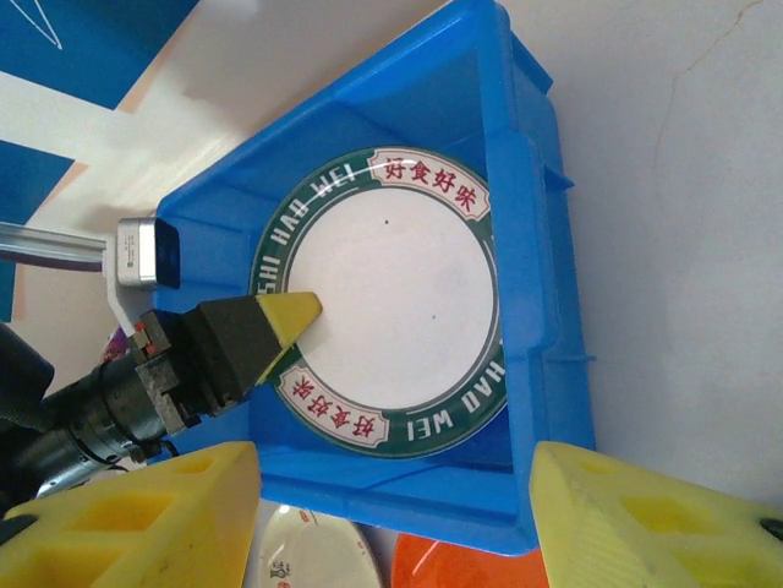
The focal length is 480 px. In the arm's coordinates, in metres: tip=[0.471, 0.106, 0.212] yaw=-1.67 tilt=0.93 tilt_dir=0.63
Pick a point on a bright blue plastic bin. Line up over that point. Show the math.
Bright blue plastic bin: at (527, 185)
Where the gripper would land: (657, 413)
Offset right in the image ≈ -0.016 m
Offset up in the image ≈ 0.093 m
Image right, in the arm's axes = (cos(yaw), sin(yaw)) = (cos(-1.67), sin(-1.67)) = (-0.099, -0.995)
Image up, in the arm's axes = (-sin(yaw), cos(yaw)) = (0.995, -0.099)
Move = offset right * image right + offset up * image up = -0.016 * (-0.099, -0.995) + 0.093 * (0.995, -0.099) = (0.094, 0.007) m
Goal = tip + move = (0.471, 0.106) + (0.094, 0.007) = (0.565, 0.113) m
Distance to move = sqrt(0.094^2 + 0.007^2) = 0.094 m
Lined up to begin with (within 0.02 m)? 0.094 >= 0.02, so no
